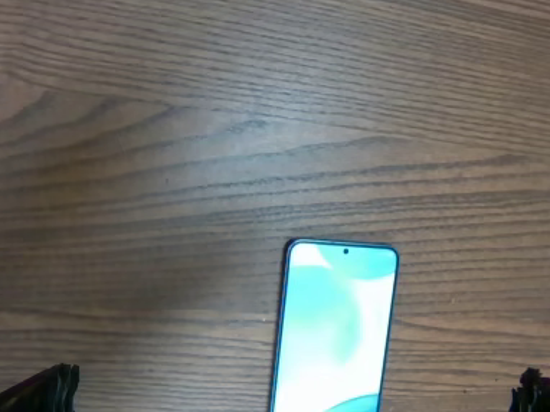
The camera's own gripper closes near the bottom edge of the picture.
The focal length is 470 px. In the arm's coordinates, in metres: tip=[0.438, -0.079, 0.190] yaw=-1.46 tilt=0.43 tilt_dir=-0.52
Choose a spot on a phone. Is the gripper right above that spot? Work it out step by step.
Phone: at (339, 272)
Going straight down, the gripper lands at: (212, 252)
Offset right in the picture ≈ 0.078 m
Offset up in the picture ≈ -0.014 m
Picture right, in the arm's axes = (cos(yaw), sin(yaw)) = (cos(-1.46), sin(-1.46)) = (0.111, -0.994)
Picture up, in the arm's axes = (-sin(yaw), cos(yaw)) = (0.994, 0.111)
Move = offset right * picture right + offset up * picture up = 0.078 * (0.111, -0.994) + (-0.014) * (0.994, 0.111) = (-0.005, -0.079) m
Goal = tip + move = (0.438, -0.079) + (-0.005, -0.079) = (0.433, -0.158) m
Distance to move = sqrt((-0.005)^2 + (-0.079)^2) = 0.079 m
Lined up (within 0.02 m)? 0.079 >= 0.02, so no
